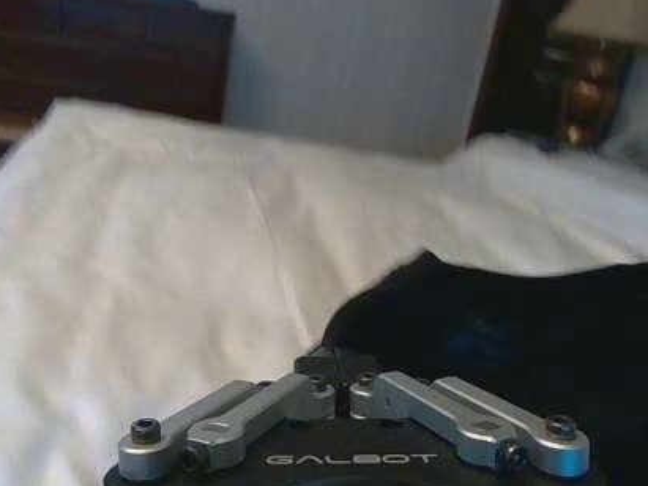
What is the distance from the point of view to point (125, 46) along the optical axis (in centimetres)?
267.0

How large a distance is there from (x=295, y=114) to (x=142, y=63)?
998 millimetres

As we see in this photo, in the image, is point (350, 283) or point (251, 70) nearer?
point (350, 283)

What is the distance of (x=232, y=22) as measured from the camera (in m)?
2.769

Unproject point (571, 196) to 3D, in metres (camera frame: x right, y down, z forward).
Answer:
(0.520, -0.099, 1.329)

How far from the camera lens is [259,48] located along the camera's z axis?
3.284 m

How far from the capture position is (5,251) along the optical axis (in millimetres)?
679

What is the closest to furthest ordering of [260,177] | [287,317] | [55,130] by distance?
[287,317], [260,177], [55,130]

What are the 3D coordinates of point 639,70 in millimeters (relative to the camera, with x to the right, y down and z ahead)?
(1262, -693, 2514)

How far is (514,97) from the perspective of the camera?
11.383ft

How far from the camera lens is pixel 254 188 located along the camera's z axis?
1.036 metres

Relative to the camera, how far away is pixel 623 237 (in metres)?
1.162

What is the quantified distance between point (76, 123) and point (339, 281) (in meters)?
0.819

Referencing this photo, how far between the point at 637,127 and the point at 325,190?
1.897 metres

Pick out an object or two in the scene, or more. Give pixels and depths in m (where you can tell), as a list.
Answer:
- white bedding (109, 246): 0.735 m
- black cloth (644, 373)

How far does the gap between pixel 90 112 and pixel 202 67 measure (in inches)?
57.91

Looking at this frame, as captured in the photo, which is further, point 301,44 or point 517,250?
point 301,44

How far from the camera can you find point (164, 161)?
3.614ft
